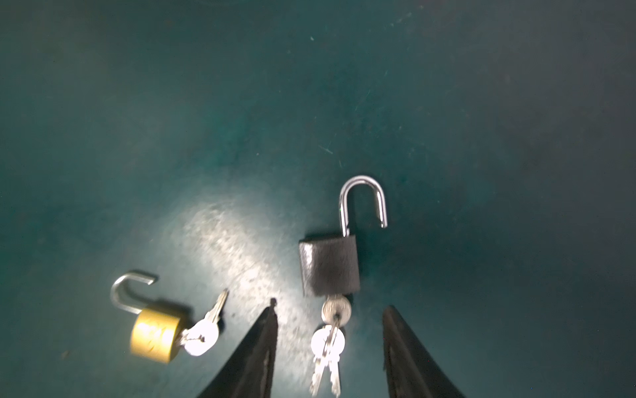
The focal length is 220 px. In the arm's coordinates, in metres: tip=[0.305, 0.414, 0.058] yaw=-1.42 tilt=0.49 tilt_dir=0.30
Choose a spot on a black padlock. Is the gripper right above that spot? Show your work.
Black padlock: at (329, 269)
Spot straight below the gripper: (331, 292)
Error right in the picture: about -0.001 m
Error up in the picture: about 0.012 m
Picture right, in the arm's axes = (cos(yaw), sin(yaw)) = (cos(-1.42), sin(-1.42)) = (0.150, -0.989)
Picture up, in the arm's axes = (-sin(yaw), cos(yaw)) = (0.989, 0.150)
Move = error right * picture right + error up * picture up = -0.001 * (0.150, -0.989) + 0.012 * (0.989, 0.150) = (0.012, 0.003) m
Target = tip + move = (0.305, 0.414) + (0.012, 0.003) = (0.317, 0.417) m
Distance to move = sqrt(0.012^2 + 0.003^2) = 0.012 m
Lined up (within 0.02 m)? 0.012 < 0.02, so yes
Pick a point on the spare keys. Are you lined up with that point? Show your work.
Spare keys: at (327, 347)
Spot straight below the gripper: (331, 292)
Error right in the picture: about -0.003 m
Error up in the picture: about -0.034 m
Picture right, in the arm's axes = (cos(yaw), sin(yaw)) = (cos(-1.42), sin(-1.42)) = (0.150, -0.989)
Picture up, in the arm's axes = (-sin(yaw), cos(yaw)) = (0.989, 0.150)
Move = error right * picture right + error up * picture up = -0.003 * (0.150, -0.989) + (-0.034) * (0.989, 0.150) = (-0.034, -0.002) m
Target = tip + move = (0.305, 0.414) + (-0.034, -0.002) = (0.271, 0.412) m
Distance to move = sqrt((-0.034)^2 + (-0.002)^2) = 0.034 m
Lined up (within 0.02 m)? 0.034 >= 0.02, so no
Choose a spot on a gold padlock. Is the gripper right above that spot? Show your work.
Gold padlock: at (155, 334)
Spot straight below the gripper: (331, 292)
Error right in the picture: about -0.103 m
Error up in the picture: about -0.026 m
Picture right, in the arm's axes = (cos(yaw), sin(yaw)) = (cos(-1.42), sin(-1.42)) = (0.150, -0.989)
Picture up, in the arm's axes = (-sin(yaw), cos(yaw)) = (0.989, 0.150)
Move = error right * picture right + error up * picture up = -0.103 * (0.150, -0.989) + (-0.026) * (0.989, 0.150) = (-0.041, 0.098) m
Target = tip + move = (0.305, 0.414) + (-0.041, 0.098) = (0.264, 0.512) m
Distance to move = sqrt((-0.041)^2 + 0.098^2) = 0.106 m
Lined up (within 0.02 m)? 0.106 >= 0.02, so no
